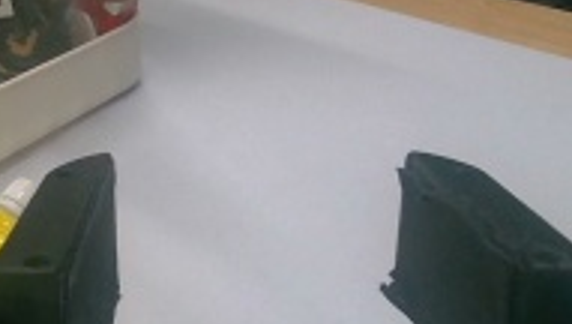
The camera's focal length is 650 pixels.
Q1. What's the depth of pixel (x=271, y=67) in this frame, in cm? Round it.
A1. Somewhere near 43 cm.

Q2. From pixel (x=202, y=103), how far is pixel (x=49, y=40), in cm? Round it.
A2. It comes to 10 cm.

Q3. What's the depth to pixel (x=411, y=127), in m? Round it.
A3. 0.38 m or so.

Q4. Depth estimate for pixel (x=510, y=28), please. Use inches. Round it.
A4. It's 19 in away.

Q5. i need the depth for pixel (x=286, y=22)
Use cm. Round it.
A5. Looks like 48 cm.

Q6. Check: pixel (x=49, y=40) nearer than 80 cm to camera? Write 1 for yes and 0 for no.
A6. 1

